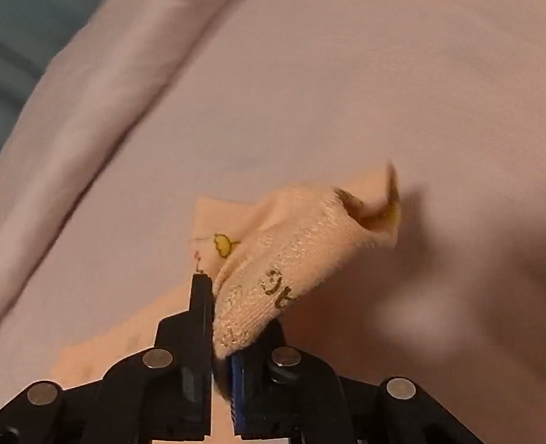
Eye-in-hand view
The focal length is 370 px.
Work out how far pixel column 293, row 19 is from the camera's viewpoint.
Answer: roughly 268 millimeters
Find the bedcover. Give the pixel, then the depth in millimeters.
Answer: column 457, row 46, 154 millimeters
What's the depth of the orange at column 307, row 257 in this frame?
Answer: orange not found
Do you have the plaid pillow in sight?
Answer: no
